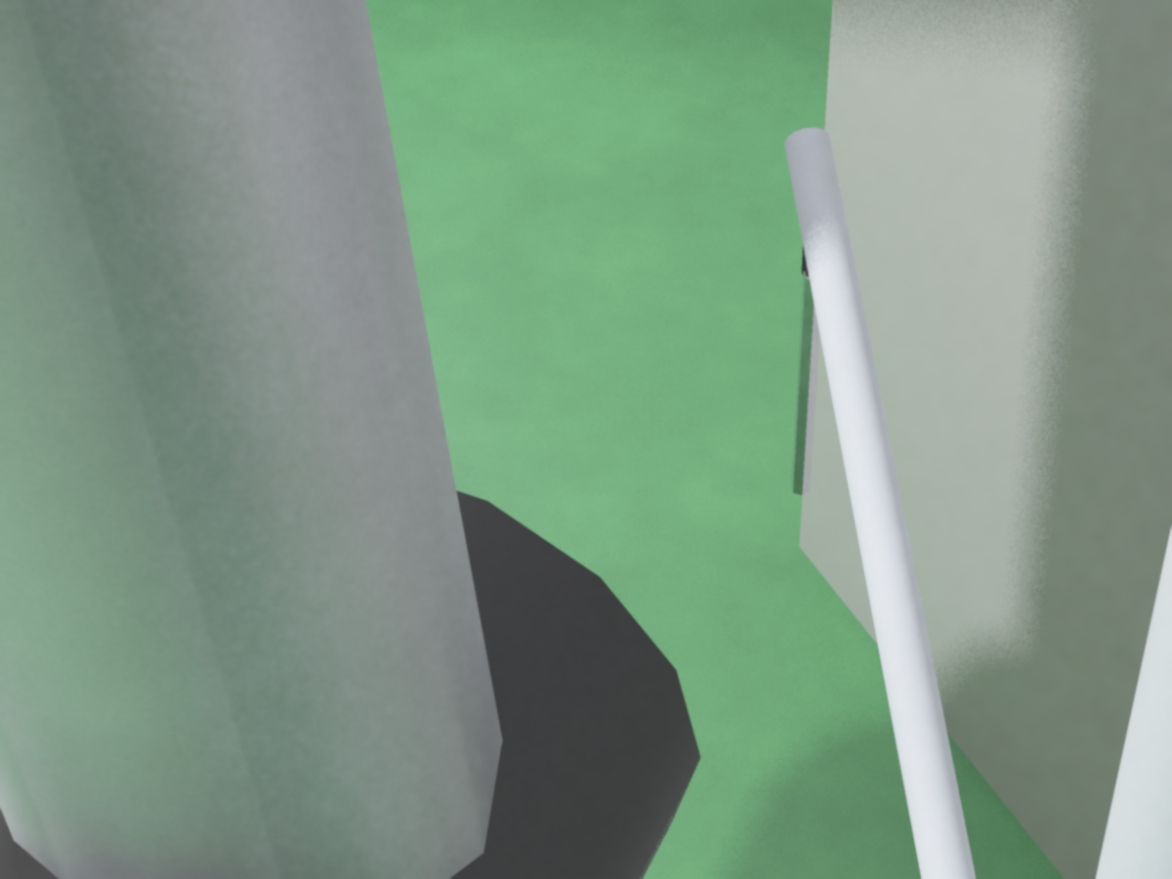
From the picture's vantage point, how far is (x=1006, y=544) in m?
0.635

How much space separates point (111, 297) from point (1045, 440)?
32.4 centimetres

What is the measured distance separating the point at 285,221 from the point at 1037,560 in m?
0.334

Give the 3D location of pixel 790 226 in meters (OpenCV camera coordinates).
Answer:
(0.067, -0.070, 0.851)

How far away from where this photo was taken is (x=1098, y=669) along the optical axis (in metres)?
0.616

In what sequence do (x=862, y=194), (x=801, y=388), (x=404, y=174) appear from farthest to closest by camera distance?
1. (x=404, y=174)
2. (x=862, y=194)
3. (x=801, y=388)

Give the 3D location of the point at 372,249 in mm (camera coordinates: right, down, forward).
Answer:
(-29, -25, 349)

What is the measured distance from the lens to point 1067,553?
60.8cm

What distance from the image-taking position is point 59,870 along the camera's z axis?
41.2 centimetres

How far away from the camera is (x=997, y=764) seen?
686 mm

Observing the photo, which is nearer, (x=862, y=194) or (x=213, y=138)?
(x=213, y=138)

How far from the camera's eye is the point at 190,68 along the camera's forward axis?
0.304 metres

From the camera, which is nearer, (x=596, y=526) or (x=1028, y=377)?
(x=1028, y=377)

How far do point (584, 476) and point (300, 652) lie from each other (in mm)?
405

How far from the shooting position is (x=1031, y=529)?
24.43 inches

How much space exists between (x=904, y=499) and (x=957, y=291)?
84 mm

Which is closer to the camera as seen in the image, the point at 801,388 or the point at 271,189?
the point at 271,189

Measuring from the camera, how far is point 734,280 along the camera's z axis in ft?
2.735

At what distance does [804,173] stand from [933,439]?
0.285 m

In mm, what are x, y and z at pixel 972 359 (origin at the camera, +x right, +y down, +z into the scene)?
(91, -19, 617)

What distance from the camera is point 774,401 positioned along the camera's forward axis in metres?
0.796

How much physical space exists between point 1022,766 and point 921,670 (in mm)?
347

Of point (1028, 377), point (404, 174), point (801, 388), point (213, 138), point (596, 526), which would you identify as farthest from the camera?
point (404, 174)
